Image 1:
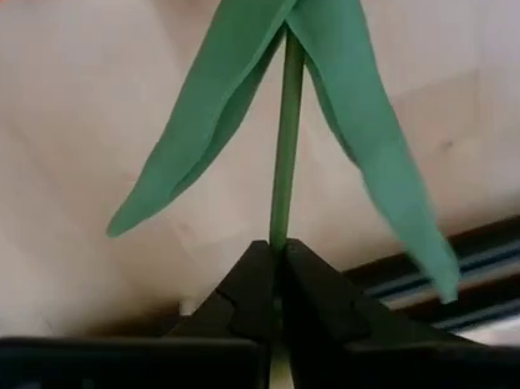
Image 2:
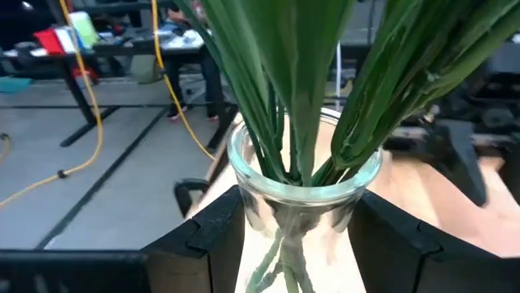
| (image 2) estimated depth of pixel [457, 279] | 4.8 cm. |
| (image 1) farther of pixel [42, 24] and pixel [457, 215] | Pixel [457, 215]. |
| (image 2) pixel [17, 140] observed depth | 236.8 cm. |
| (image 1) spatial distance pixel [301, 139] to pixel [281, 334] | 14.5 cm. |
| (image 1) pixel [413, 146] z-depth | 23.5 cm. |
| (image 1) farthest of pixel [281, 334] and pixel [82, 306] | Pixel [82, 306]. |
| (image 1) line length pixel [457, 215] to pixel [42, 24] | 25.8 cm. |
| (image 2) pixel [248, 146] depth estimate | 9.0 cm. |
